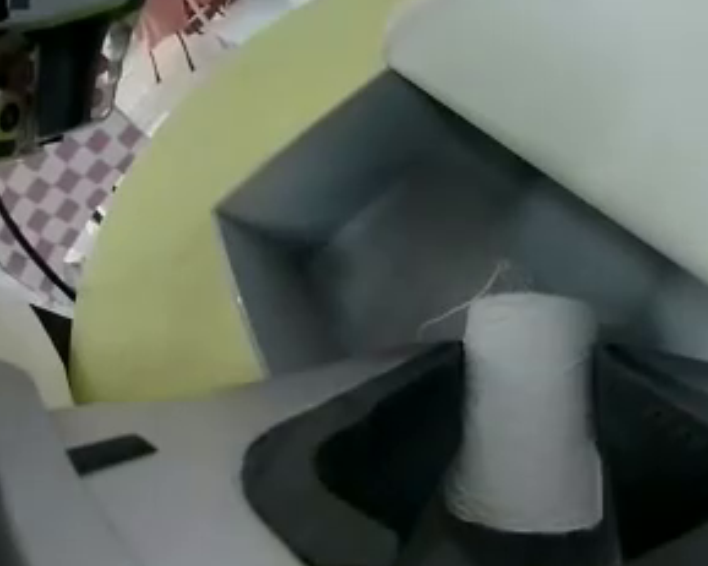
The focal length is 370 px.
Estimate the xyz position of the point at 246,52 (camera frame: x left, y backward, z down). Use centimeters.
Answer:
(13.7, -38.3, -23.6)

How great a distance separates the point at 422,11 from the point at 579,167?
103mm

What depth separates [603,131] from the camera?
7.5cm

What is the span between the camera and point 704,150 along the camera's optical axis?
0.190 ft

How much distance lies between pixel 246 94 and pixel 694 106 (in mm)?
357

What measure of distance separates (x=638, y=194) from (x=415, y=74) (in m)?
0.089

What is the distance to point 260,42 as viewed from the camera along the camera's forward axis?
1.235 ft

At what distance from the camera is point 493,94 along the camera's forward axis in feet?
0.320

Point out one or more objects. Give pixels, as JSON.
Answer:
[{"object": "box", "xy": [341, 238]}]

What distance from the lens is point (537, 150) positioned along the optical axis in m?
0.085

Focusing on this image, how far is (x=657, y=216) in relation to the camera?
0.207ft

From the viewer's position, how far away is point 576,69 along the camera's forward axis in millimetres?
84

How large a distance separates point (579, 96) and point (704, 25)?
56 mm

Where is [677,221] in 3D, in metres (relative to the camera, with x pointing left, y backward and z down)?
(-0.070, -0.060, -0.009)

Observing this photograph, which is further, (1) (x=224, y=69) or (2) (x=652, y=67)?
(1) (x=224, y=69)

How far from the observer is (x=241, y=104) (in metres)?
0.328

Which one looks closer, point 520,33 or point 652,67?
point 652,67

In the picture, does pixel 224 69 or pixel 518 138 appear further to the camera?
pixel 224 69
